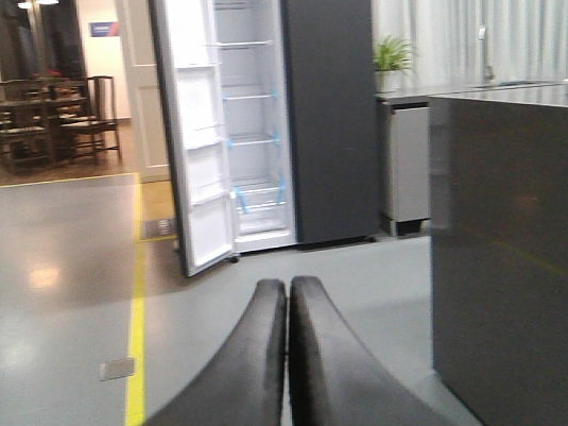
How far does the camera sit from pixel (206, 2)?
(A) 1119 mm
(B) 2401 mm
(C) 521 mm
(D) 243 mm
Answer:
(B)
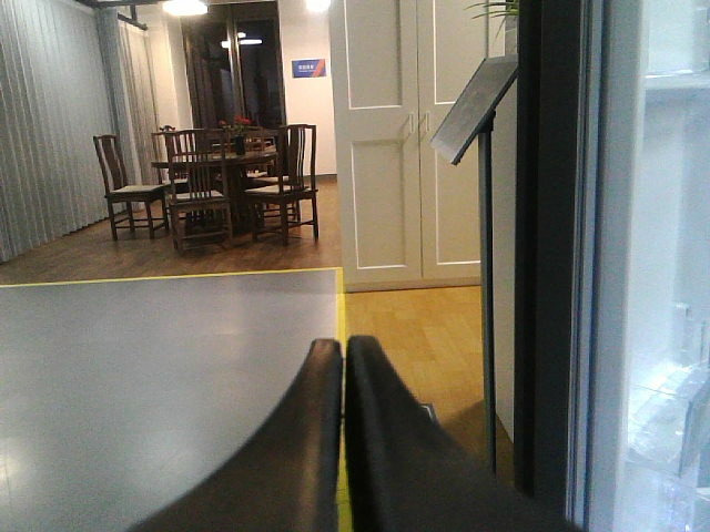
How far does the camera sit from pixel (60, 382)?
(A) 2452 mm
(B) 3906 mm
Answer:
(A)
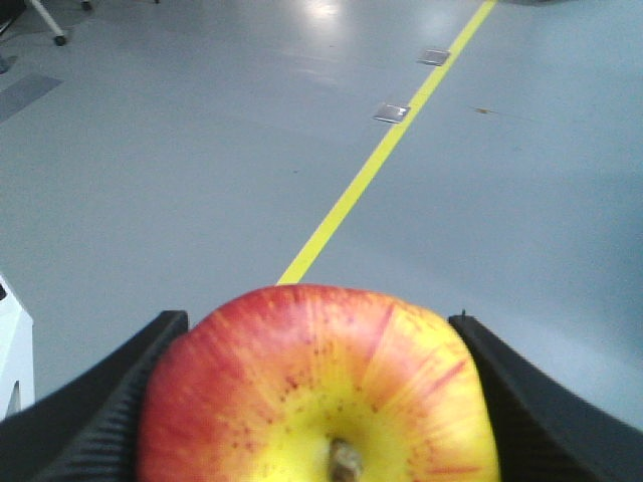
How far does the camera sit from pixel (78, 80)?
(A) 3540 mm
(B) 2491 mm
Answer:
(B)
